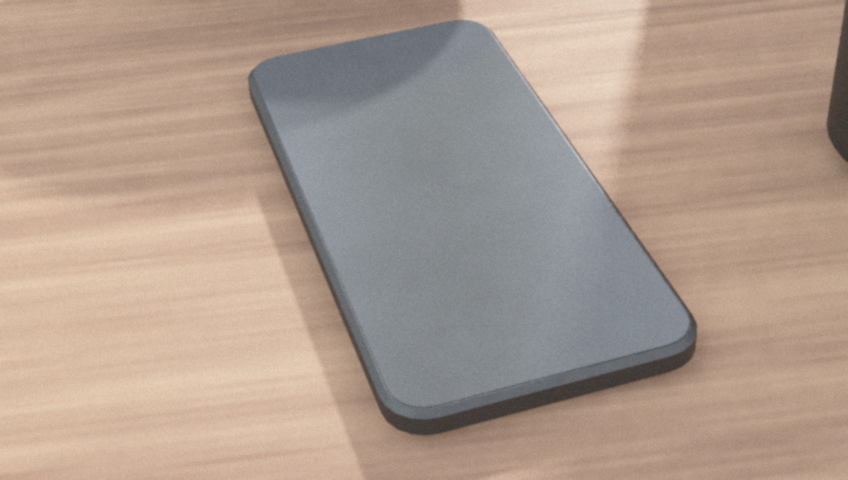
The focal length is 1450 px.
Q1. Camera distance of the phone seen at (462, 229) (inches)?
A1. about 14.0 inches

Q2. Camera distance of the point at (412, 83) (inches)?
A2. about 16.0 inches

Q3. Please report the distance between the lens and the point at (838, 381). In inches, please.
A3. about 12.6 inches

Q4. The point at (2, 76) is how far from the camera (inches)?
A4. about 17.1 inches

